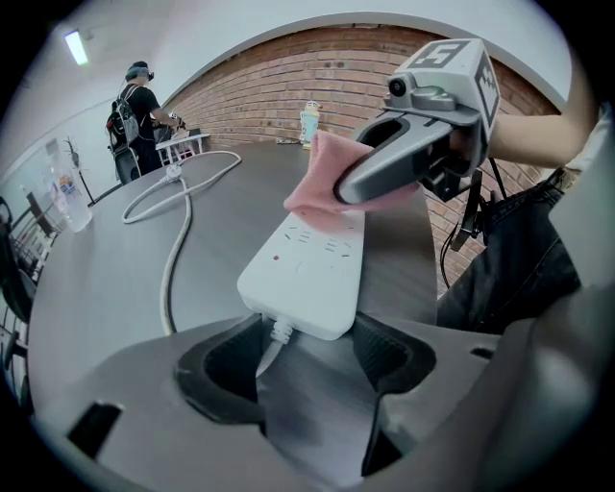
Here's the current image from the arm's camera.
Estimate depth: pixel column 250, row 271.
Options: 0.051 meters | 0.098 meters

0.098 meters

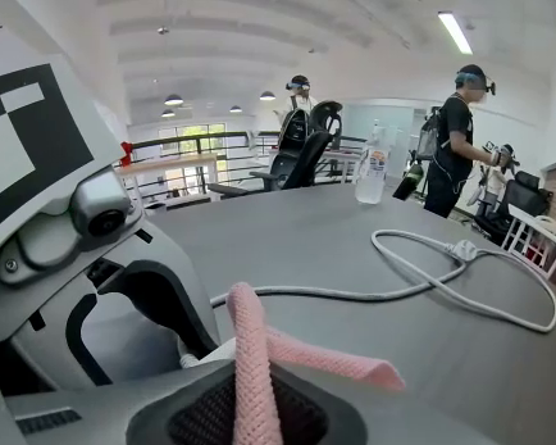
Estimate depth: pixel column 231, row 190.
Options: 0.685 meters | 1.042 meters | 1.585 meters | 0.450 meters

1.042 meters

